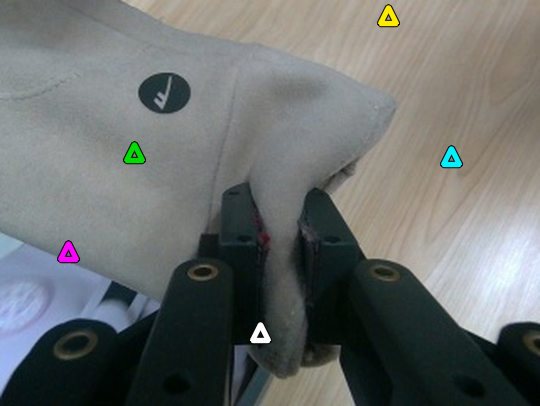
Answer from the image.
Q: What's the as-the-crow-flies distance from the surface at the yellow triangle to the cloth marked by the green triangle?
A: 265 mm.
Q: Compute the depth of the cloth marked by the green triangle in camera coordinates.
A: 113 mm.
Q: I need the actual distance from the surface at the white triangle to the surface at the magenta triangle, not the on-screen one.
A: 56 mm.
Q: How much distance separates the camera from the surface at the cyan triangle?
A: 245 mm.
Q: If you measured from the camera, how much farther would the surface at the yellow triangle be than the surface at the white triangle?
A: 216 mm.
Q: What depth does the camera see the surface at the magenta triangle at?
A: 94 mm.
